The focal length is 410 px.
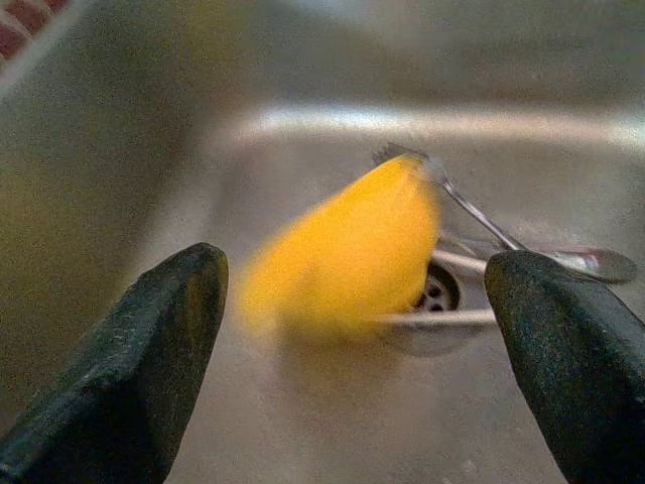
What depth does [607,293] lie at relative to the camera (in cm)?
6.9

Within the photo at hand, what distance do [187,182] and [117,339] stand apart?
24.8cm

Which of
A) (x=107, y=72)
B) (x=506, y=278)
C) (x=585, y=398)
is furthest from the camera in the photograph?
(x=107, y=72)

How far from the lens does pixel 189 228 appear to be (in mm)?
281

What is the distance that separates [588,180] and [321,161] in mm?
186

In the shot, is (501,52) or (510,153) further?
(510,153)

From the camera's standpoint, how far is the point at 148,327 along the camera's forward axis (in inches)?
2.51

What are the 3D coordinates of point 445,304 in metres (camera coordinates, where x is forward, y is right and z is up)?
(0.244, 0.076, -0.042)

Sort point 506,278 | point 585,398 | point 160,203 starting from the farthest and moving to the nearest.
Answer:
point 160,203 → point 506,278 → point 585,398

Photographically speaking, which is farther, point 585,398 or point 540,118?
point 540,118

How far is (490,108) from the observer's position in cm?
28.2

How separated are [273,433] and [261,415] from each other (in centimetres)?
1.1

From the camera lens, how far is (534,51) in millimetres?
245

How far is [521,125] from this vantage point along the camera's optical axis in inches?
11.18

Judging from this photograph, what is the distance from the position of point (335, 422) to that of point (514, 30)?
250 mm

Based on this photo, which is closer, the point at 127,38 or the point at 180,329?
the point at 180,329

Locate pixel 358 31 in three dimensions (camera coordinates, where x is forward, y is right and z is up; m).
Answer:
(0.253, 0.023, 0.130)

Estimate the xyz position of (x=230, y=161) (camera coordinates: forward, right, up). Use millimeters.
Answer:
(310, -71, 57)

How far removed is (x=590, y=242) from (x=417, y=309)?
12.0cm

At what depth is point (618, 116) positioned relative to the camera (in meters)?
0.26

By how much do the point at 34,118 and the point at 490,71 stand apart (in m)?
0.26

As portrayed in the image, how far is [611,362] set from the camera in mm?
59

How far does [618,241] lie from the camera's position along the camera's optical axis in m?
0.25
